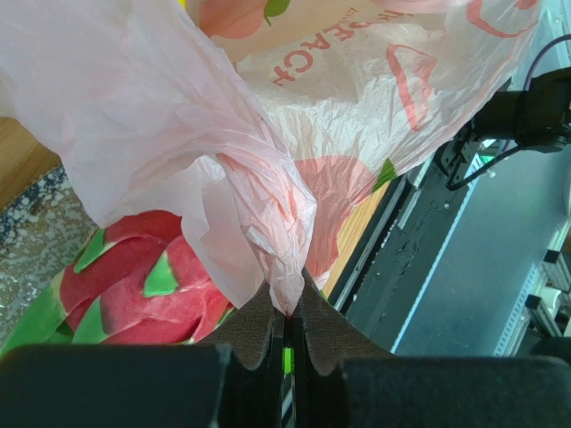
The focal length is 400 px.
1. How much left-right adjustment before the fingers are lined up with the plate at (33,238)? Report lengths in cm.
left by 15.8 cm
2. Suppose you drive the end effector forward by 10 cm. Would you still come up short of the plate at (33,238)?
no
